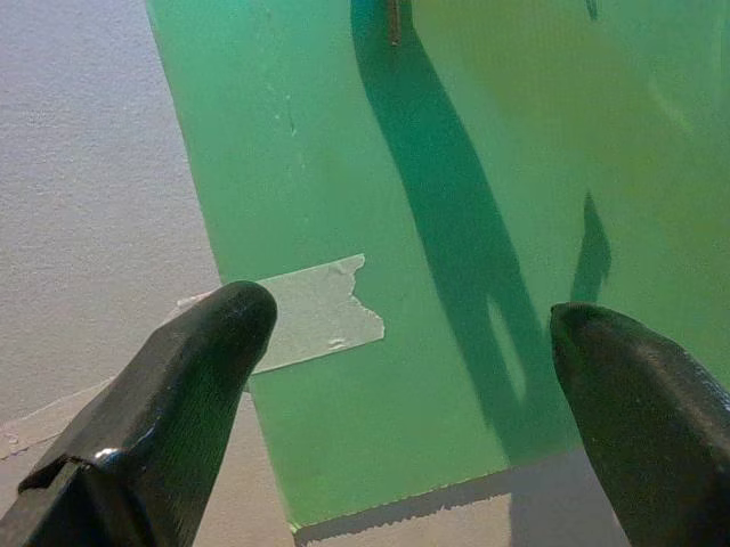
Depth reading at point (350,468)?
25.4 centimeters

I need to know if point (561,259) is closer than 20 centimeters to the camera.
No

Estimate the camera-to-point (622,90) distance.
24.0 centimeters

